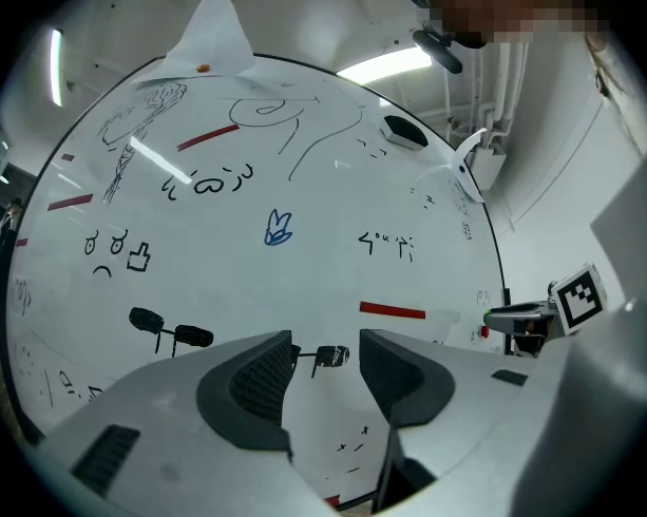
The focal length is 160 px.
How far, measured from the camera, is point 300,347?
12.7cm

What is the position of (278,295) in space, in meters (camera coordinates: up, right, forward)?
(-0.032, -0.039, 0.131)

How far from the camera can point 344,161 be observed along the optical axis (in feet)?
0.645

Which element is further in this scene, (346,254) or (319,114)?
(319,114)

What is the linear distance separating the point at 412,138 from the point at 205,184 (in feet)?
1.202

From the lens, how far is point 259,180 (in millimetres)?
148

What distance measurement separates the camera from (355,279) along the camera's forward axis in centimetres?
16.1

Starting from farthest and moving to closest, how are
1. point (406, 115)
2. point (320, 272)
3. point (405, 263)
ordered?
point (406, 115) → point (405, 263) → point (320, 272)

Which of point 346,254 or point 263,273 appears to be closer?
point 263,273

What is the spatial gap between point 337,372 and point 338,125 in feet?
1.118

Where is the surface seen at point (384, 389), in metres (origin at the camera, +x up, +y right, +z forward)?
(-0.080, 0.037, 0.078)

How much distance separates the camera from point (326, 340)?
0.447 ft

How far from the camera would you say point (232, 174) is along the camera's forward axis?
0.139 m

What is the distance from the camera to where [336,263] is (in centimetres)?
15.7

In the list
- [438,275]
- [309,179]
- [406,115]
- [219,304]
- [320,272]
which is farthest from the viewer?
[406,115]

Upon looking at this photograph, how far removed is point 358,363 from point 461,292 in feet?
0.775

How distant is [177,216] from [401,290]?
24.8cm

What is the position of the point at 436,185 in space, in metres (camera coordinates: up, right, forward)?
(0.159, 0.246, 0.284)

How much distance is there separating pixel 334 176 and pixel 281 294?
150mm

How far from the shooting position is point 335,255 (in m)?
0.159

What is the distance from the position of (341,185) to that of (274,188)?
0.081 metres

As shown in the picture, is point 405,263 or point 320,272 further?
point 405,263

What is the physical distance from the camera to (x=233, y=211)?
0.435 feet
